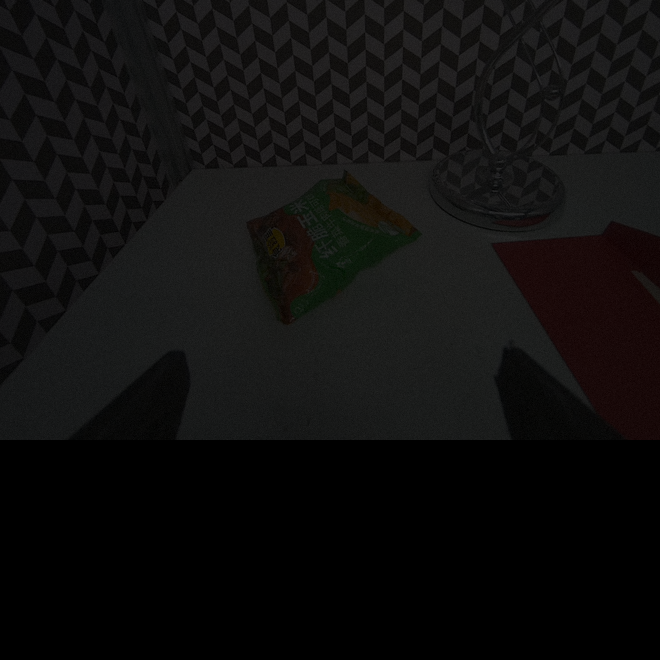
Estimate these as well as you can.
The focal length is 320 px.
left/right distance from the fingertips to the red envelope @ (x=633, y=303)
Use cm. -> right 24.7 cm
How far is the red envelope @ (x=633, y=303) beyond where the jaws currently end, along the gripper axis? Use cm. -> 12.4 cm
